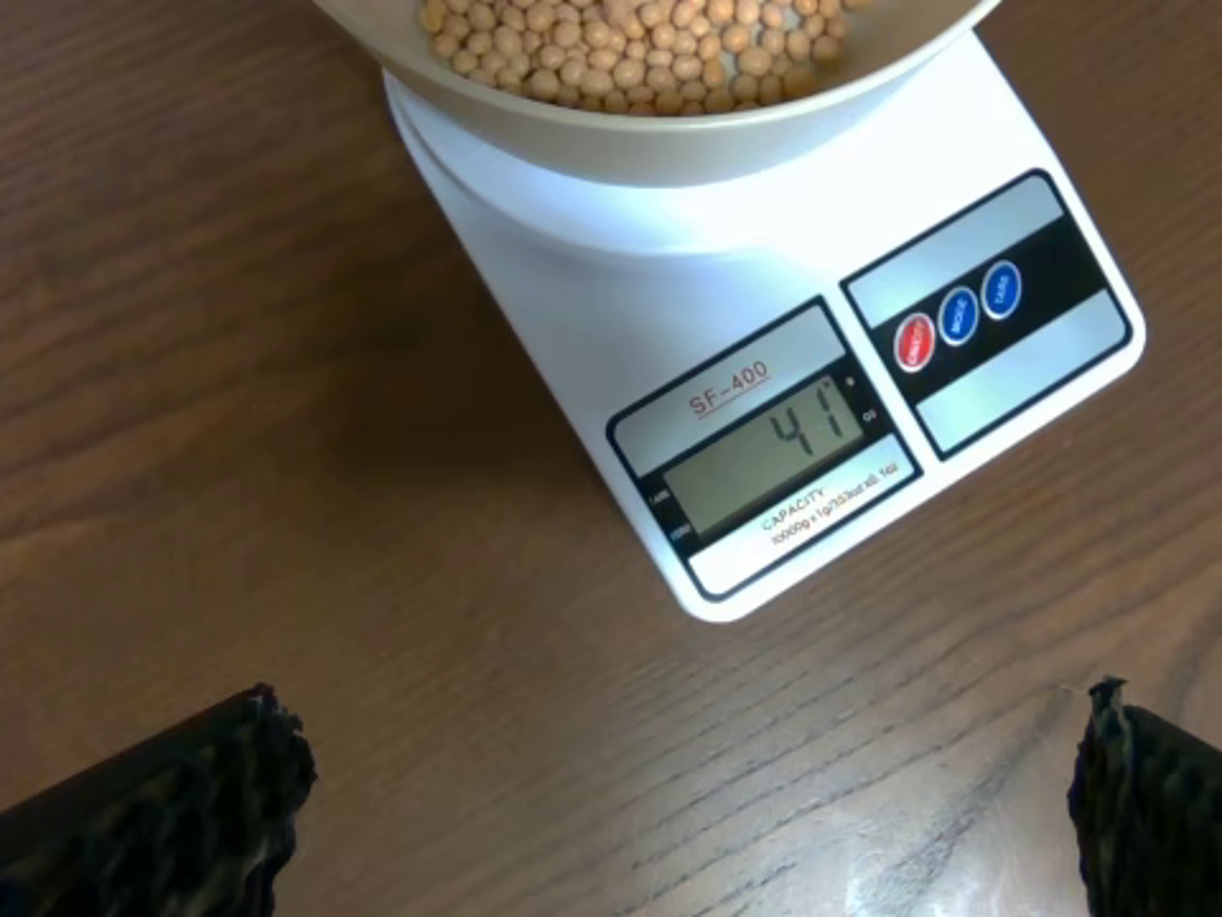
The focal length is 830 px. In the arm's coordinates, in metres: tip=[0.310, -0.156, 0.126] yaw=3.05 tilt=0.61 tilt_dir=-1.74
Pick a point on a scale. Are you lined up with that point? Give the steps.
Scale: pixel (810, 327)
Spot straight below the gripper: (665, 654)
Gap right in the picture ~ 0.036 m
Gap up in the picture ~ 0.086 m
Picture right, in the arm's axes = (cos(yaw), sin(yaw)) = (cos(3.05), sin(3.05)) = (-0.996, 0.091)
Picture up, in the arm's axes = (-sin(yaw), cos(yaw)) = (-0.091, -0.996)
Move = gap right * picture right + gap up * picture up = 0.036 * (-0.996, 0.091) + 0.086 * (-0.091, -0.996) = (-0.044, -0.082) m
Goal = tip + move = (0.310, -0.156) + (-0.044, -0.082) = (0.266, -0.238) m
Distance to move = sqrt((-0.044)**2 + (-0.082)**2) = 0.093 m
Lined up (within 0.02 m)? 0.093 >= 0.02, so no
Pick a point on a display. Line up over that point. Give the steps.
Display: pixel (787, 441)
Spot straight below the gripper: (665, 654)
Gap right in the picture ~ 0.031 m
Gap up in the picture ~ 0.056 m
Picture right, in the arm's axes = (cos(yaw), sin(yaw)) = (cos(3.05), sin(3.05)) = (-0.996, 0.091)
Picture up, in the arm's axes = (-sin(yaw), cos(yaw)) = (-0.091, -0.996)
Move = gap right * picture right + gap up * picture up = 0.031 * (-0.996, 0.091) + 0.056 * (-0.091, -0.996) = (-0.036, -0.053) m
Goal = tip + move = (0.310, -0.156) + (-0.036, -0.053) = (0.274, -0.209) m
Distance to move = sqrt((-0.036)**2 + (-0.053)**2) = 0.064 m
Lined up already (within 0.02 m)? 0.064 >= 0.02, so no
